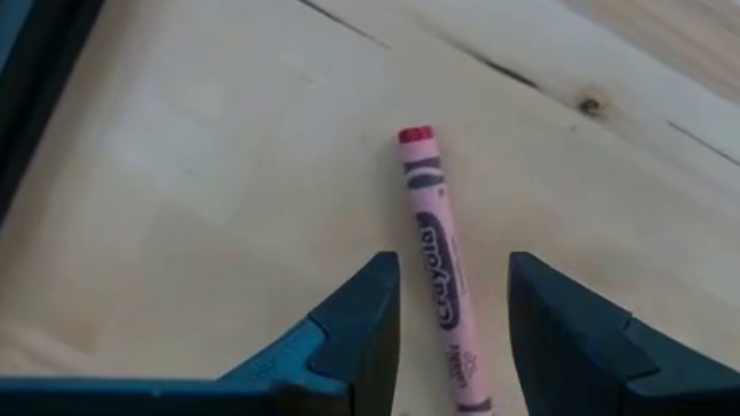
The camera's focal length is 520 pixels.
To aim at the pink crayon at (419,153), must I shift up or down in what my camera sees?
Up.
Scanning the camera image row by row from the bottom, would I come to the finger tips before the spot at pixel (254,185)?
Yes.
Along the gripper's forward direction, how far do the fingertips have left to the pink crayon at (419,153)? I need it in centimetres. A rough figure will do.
2 cm.
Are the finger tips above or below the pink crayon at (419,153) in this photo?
Below.
